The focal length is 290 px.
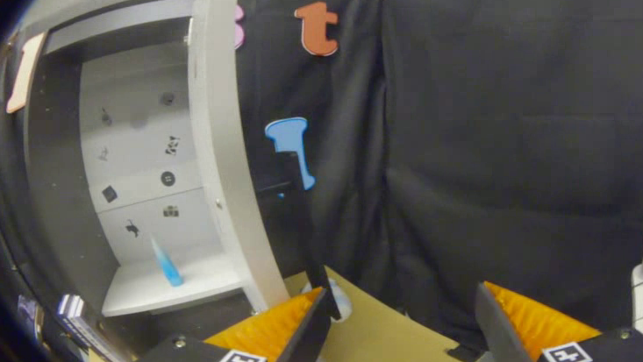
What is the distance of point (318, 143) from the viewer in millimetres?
1203

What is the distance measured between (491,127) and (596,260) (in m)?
0.671

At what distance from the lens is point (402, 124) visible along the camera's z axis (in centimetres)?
121.5

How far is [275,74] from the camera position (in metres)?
1.051

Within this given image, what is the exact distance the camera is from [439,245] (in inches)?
46.63

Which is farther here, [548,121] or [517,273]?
[517,273]

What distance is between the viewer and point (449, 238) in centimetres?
113.1

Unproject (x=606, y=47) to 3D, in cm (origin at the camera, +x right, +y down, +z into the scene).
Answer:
(76.7, -46.4, 42.0)

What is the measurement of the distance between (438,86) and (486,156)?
14.79 inches

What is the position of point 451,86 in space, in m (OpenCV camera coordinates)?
(0.471, -0.420, 0.953)

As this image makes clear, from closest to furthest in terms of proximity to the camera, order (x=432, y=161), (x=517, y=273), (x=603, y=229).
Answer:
(x=603, y=229) → (x=517, y=273) → (x=432, y=161)

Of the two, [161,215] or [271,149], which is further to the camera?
[271,149]

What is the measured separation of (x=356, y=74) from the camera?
122.3cm

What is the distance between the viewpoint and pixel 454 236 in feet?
3.624

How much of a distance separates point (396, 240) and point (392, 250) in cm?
8.1

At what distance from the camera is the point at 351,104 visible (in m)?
1.228

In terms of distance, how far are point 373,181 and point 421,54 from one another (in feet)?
2.336
